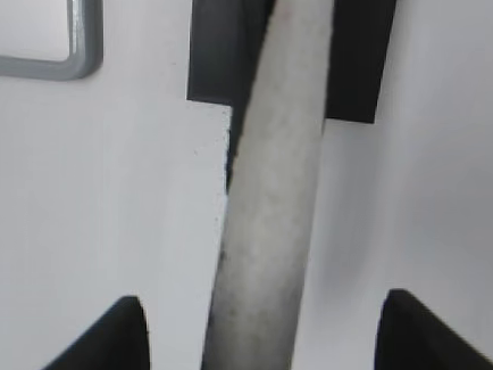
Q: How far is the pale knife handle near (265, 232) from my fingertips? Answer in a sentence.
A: The pale knife handle near (265, 232) is 3.3cm away.
